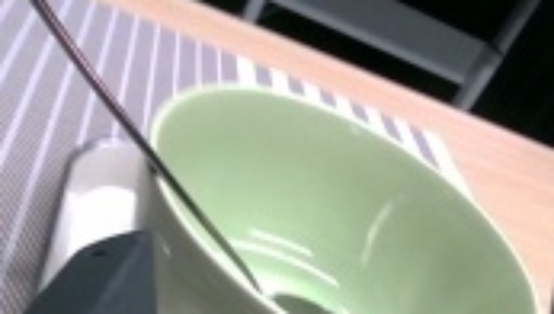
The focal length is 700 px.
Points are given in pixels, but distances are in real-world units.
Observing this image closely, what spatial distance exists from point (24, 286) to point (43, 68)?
0.468 ft

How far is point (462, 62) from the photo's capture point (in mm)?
2239

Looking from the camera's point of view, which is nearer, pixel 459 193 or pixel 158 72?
pixel 459 193

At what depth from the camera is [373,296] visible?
0.249 meters

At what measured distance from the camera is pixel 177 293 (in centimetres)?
16.2

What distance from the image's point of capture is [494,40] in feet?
7.194

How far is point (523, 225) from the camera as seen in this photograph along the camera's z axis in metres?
0.423

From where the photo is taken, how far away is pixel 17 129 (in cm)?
27.9

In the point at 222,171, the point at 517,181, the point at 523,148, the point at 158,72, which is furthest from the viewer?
the point at 523,148

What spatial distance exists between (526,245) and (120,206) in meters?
0.259

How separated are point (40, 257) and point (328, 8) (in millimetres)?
1981

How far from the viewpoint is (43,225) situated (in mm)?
238

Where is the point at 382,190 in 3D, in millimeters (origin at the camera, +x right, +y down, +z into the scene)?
(38, 12, 248)

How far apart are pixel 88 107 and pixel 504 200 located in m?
0.270

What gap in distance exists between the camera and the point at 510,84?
8.440 ft

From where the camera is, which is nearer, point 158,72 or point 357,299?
point 357,299

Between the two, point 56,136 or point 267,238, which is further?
point 56,136

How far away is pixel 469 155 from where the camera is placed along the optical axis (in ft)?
1.581

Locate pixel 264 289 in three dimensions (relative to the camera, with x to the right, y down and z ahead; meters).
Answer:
(-0.004, 0.047, 0.241)

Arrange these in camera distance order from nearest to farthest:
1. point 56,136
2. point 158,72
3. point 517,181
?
point 56,136 < point 158,72 < point 517,181

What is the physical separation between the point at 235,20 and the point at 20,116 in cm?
23.5

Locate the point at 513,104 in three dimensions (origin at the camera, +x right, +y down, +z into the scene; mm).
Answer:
(887, -193, 2610)

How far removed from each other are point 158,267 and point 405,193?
0.109 meters
